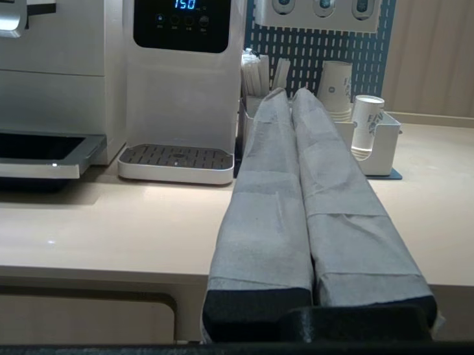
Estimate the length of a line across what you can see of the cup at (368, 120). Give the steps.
Physical span ≈ 10.1 cm
Edge pixels: (368, 95), (368, 151)
Span in pixels = 151 − 95 = 56 px
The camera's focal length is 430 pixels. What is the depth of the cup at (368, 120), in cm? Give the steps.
Distance = focal length × physical span / span in pixels = 430 × 10.1 / 56 = 77.6 cm
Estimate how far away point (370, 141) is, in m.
0.762
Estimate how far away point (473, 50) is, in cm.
113.1
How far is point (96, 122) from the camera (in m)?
0.684
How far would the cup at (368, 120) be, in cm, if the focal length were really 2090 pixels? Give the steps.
Distance = focal length × physical span / span in pixels = 2090 × 10.1 / 56 = 376.9 cm
